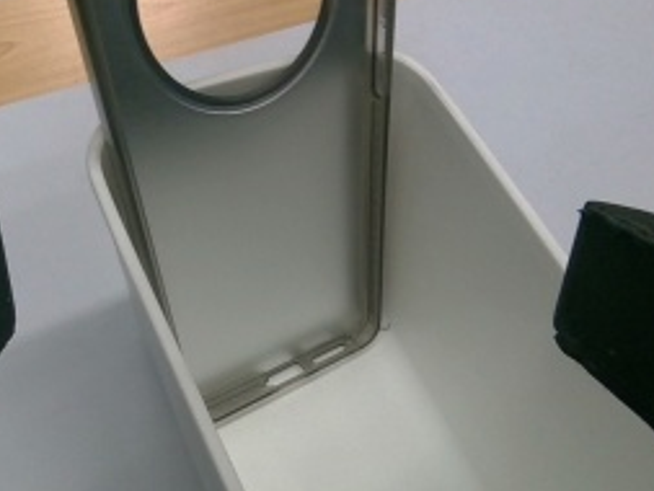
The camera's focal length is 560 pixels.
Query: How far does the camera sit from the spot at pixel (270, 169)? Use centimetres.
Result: The spot at pixel (270, 169) appears at a camera distance of 16 cm.
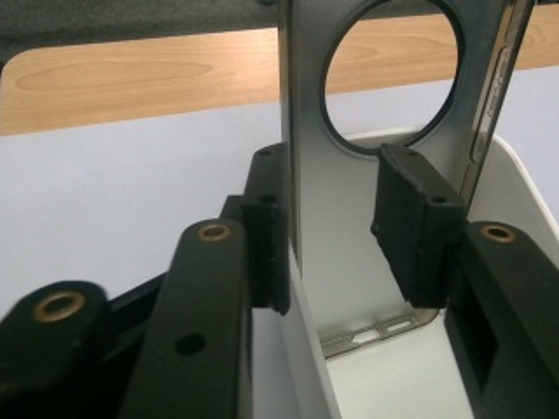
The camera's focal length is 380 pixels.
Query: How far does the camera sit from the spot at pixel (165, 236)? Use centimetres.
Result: The spot at pixel (165, 236) appears at a camera distance of 22 cm.
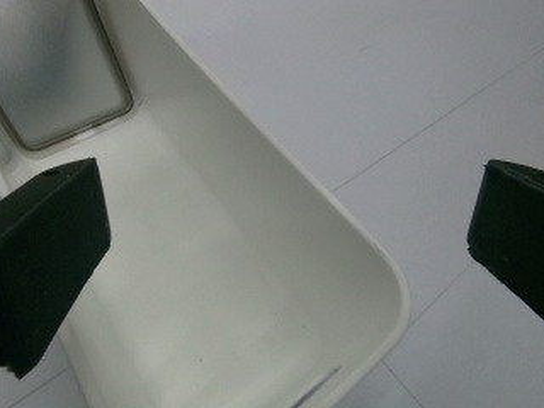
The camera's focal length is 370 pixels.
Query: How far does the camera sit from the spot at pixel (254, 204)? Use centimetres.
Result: The spot at pixel (254, 204) appears at a camera distance of 19 cm.
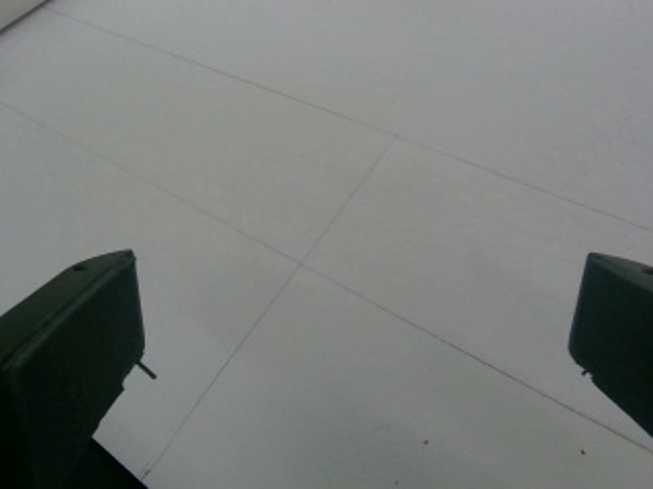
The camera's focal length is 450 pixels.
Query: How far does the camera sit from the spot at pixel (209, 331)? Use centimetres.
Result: The spot at pixel (209, 331) appears at a camera distance of 20 cm.
